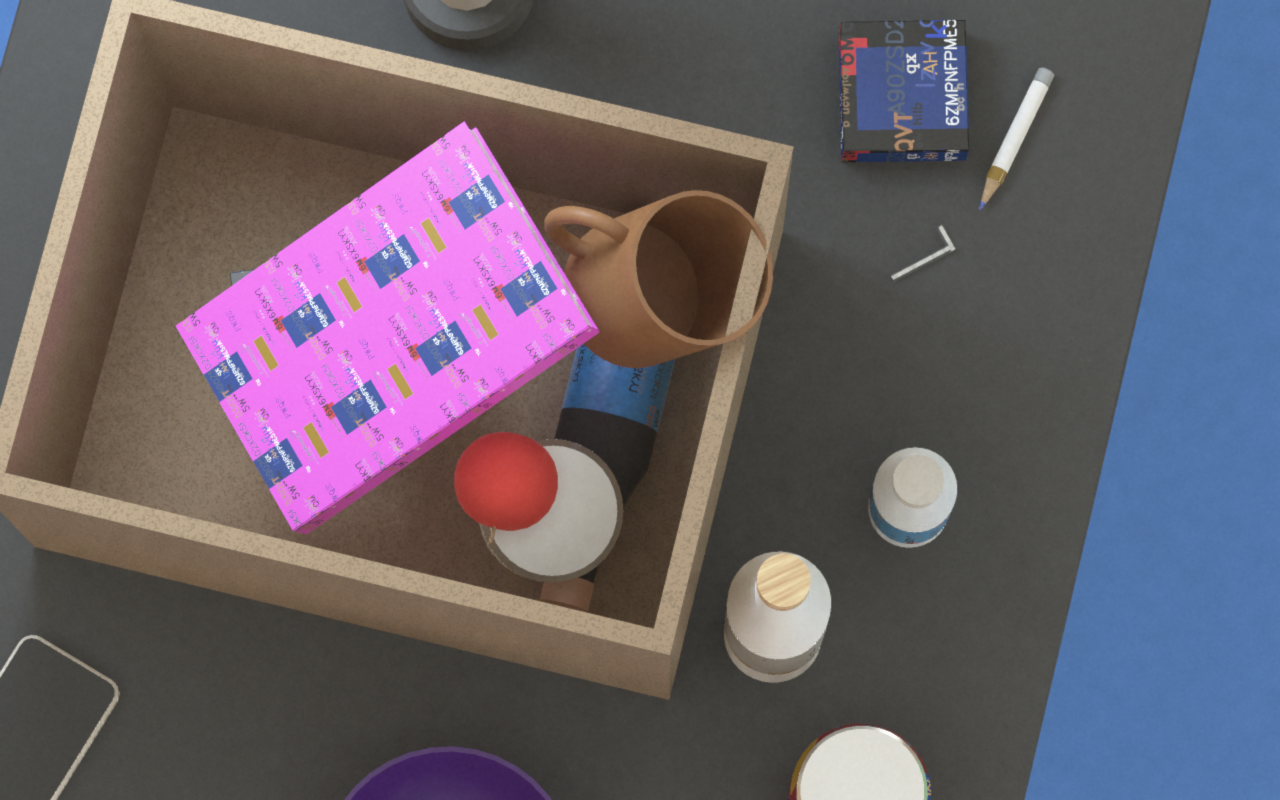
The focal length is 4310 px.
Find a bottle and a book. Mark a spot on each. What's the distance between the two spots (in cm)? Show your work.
Bottle: at (912, 497), depth ≈ 253.6 cm
Book: at (386, 328), depth ≈ 246.2 cm
Gap across the image ≈ 32.1 cm
Depth gap = 253.6 − 246.2 = 7.4 cm
Distance = √(gap across the image² + depth gap²) = √(32.1² + 7.4²) = 32.9 cm
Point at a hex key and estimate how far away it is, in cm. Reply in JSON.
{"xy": [928, 258], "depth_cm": 266.4}
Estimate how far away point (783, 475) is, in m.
2.644
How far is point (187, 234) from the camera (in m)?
2.670
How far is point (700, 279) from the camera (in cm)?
252.2
